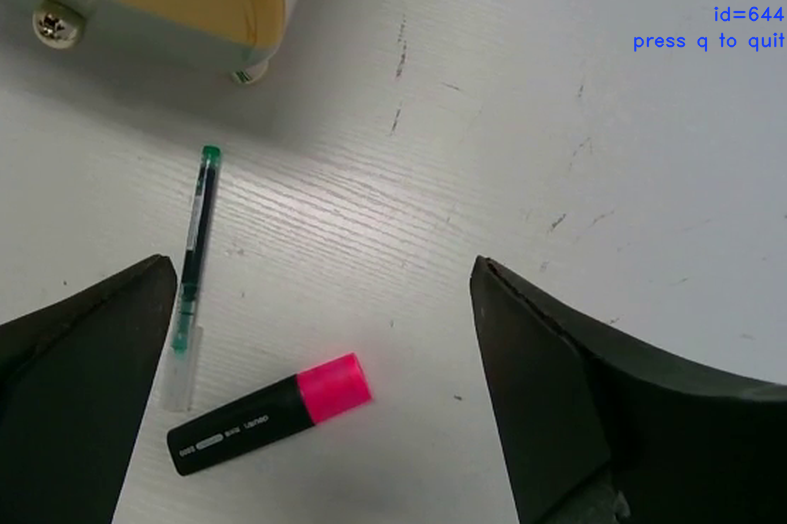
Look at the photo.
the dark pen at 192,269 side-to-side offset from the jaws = 0.08 m left.
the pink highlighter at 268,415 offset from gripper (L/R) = 0.03 m left.
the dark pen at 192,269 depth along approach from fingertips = 0.08 m.
